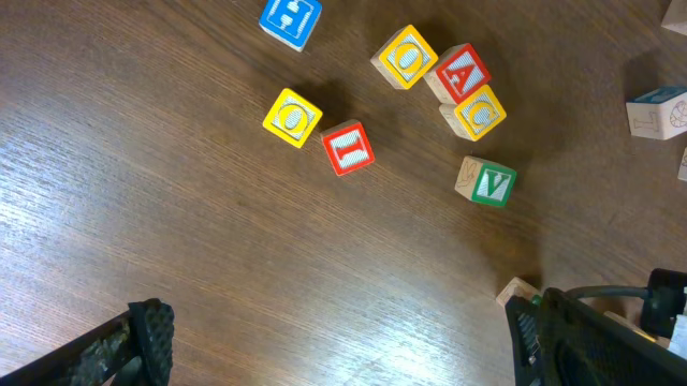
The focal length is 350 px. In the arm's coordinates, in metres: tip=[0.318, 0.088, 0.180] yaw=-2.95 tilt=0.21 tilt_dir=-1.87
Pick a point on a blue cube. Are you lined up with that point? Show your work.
Blue cube: pixel (290, 17)
Going straight down, the gripper lands at: (319, 172)
Error right in the picture ~ -0.018 m
Error up in the picture ~ 0.106 m
Picture right, in the arm's axes = (cos(yaw), sin(yaw)) = (cos(-2.95), sin(-2.95)) = (-0.982, -0.190)
Picture up, in the arm's axes = (-sin(yaw), cos(yaw)) = (0.190, -0.982)
Move = error right * picture right + error up * picture up = -0.018 * (-0.982, -0.190) + 0.106 * (0.190, -0.982) = (0.038, -0.101) m
New position = tip + move = (0.318, 0.088) + (0.038, -0.101) = (0.356, -0.013) m
Distance to move = sqrt(0.038**2 + (-0.101)**2) = 0.108 m
Lined up (within 0.02 m)? 0.108 >= 0.02, so no
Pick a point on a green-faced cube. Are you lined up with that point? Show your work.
Green-faced cube: pixel (485, 181)
Going straight down, the gripper lands at: (319, 172)
Error right in the picture ~ 0.125 m
Error up in the picture ~ -0.002 m
Picture right, in the arm's axes = (cos(yaw), sin(yaw)) = (cos(-2.95), sin(-2.95)) = (-0.982, -0.190)
Picture up, in the arm's axes = (-sin(yaw), cos(yaw)) = (0.190, -0.982)
Move = error right * picture right + error up * picture up = 0.125 * (-0.982, -0.190) + (-0.002) * (0.190, -0.982) = (-0.123, -0.022) m
New position = tip + move = (0.318, 0.088) + (-0.123, -0.022) = (0.195, 0.066) m
Distance to move = sqrt((-0.123)**2 + (-0.022)**2) = 0.125 m
Lined up (within 0.02 m)? 0.125 >= 0.02, so no
